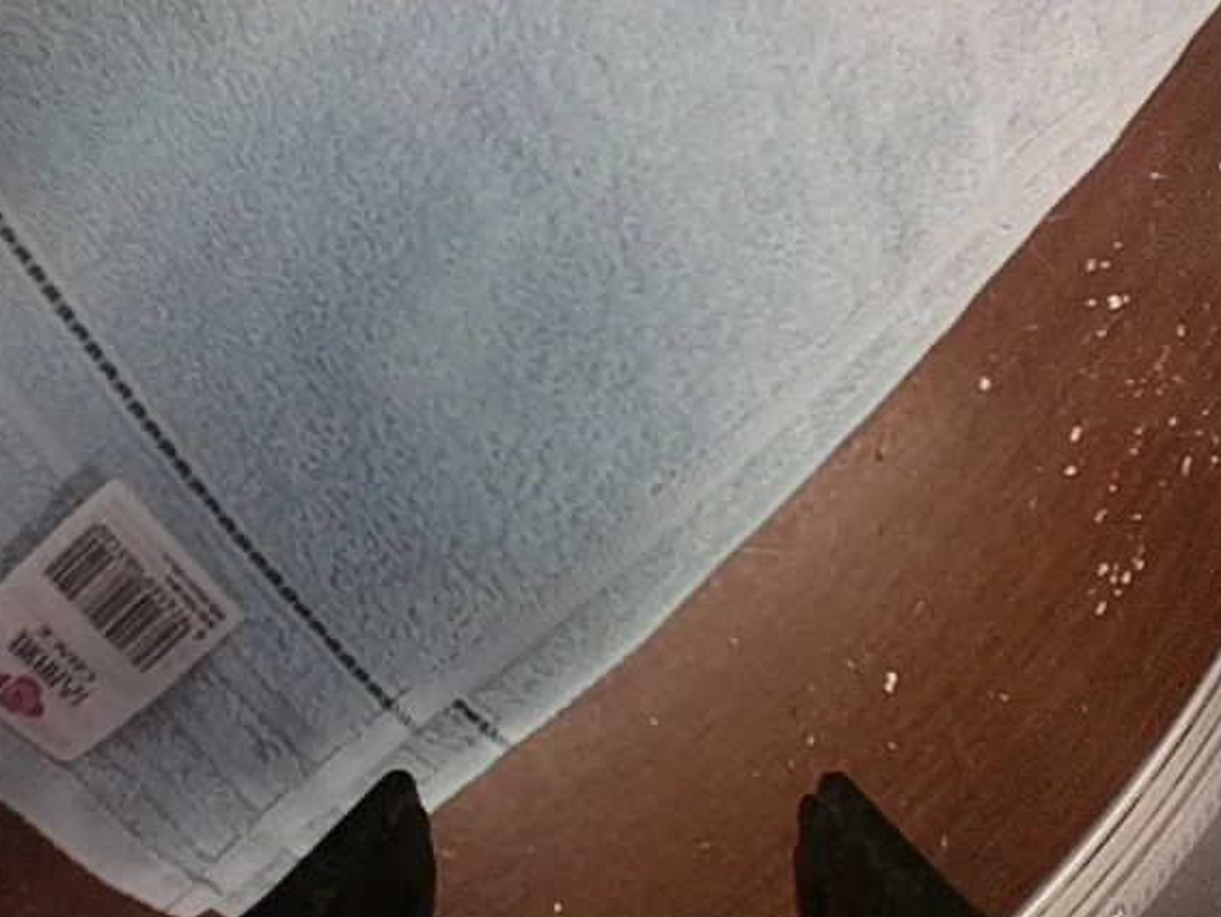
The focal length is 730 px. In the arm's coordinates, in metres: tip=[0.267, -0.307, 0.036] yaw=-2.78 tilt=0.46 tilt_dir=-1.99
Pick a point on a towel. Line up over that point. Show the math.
Towel: pixel (456, 251)
Where the gripper would land: (552, 706)
Offset right in the picture ≈ -0.015 m
Offset up in the picture ≈ 0.080 m
Picture right, in the arm's axes = (cos(yaw), sin(yaw)) = (cos(-2.78), sin(-2.78)) = (-0.935, -0.354)
Picture up, in the arm's axes = (-sin(yaw), cos(yaw)) = (0.354, -0.935)
Move = offset right · picture right + offset up · picture up = -0.015 · (-0.935, -0.354) + 0.080 · (0.354, -0.935) = (0.042, -0.069) m
Goal = tip + move = (0.267, -0.307) + (0.042, -0.069) = (0.309, -0.376) m
Distance to move = √(0.042² + (-0.069)²) = 0.081 m
Lined up before moving (within 0.02 m)? 0.081 ≥ 0.02, so no
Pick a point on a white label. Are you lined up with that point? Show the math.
White label: pixel (106, 613)
Where the gripper would land: (552, 706)
Offset right in the picture ≈ -0.077 m
Offset up in the picture ≈ 0.023 m
Picture right, in the arm's axes = (cos(yaw), sin(yaw)) = (cos(-2.78), sin(-2.78)) = (-0.935, -0.354)
Picture up, in the arm's axes = (-sin(yaw), cos(yaw)) = (0.354, -0.935)
Move = offset right · picture right + offset up · picture up = -0.077 · (-0.935, -0.354) + 0.023 · (0.354, -0.935) = (0.080, 0.006) m
Goal = tip + move = (0.267, -0.307) + (0.080, 0.006) = (0.347, -0.301) m
Distance to move = √(0.080² + 0.006²) = 0.080 m
Lined up (within 0.02 m)? 0.080 ≥ 0.02, so no
